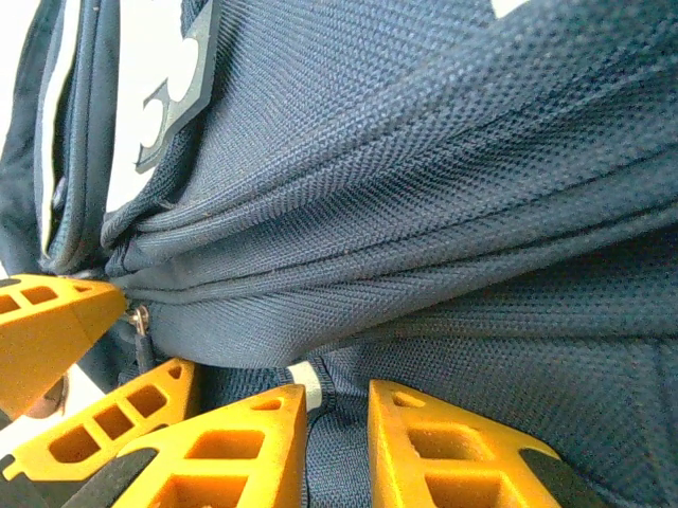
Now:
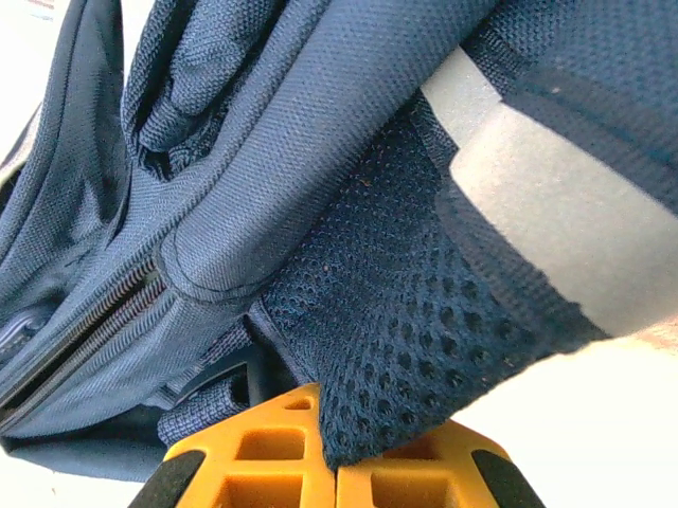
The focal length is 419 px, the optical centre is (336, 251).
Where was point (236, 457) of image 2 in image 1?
on the gripper
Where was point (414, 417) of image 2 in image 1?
on the gripper
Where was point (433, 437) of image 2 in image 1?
on the gripper
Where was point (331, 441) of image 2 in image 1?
on the gripper
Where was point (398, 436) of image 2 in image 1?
on the gripper
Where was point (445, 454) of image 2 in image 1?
on the gripper
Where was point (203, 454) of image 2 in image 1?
on the gripper
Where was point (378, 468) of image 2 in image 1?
on the gripper
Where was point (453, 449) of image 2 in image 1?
on the gripper
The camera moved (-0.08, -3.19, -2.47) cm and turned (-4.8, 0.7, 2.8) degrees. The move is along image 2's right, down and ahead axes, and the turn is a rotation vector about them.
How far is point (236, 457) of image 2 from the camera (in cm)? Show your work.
Match in image 1: it moves with the camera, so can't triangulate
Depth by eye ~ 6.2 cm
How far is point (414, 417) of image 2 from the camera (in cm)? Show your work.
Match in image 1: it moves with the camera, so can't triangulate
Depth by eye ~ 5.7 cm
